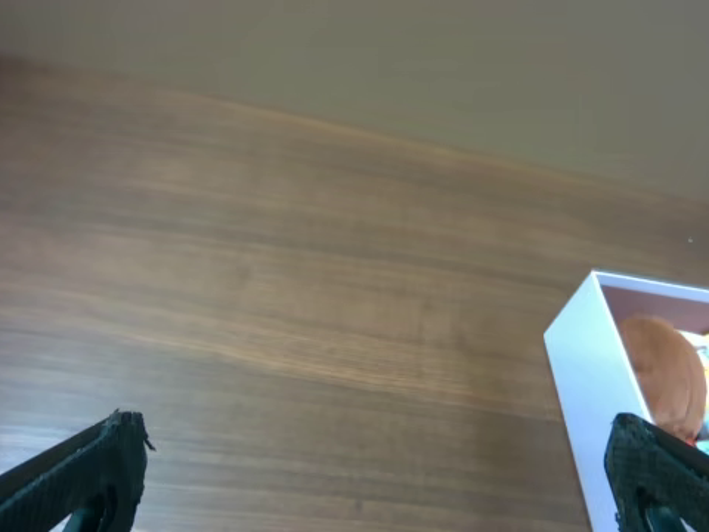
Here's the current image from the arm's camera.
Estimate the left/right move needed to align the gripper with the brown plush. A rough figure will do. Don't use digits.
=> Right twenty-one centimetres
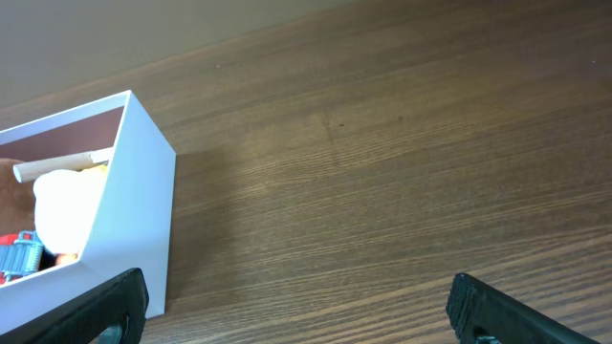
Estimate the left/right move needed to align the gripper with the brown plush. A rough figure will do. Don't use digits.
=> Left twenty-five centimetres
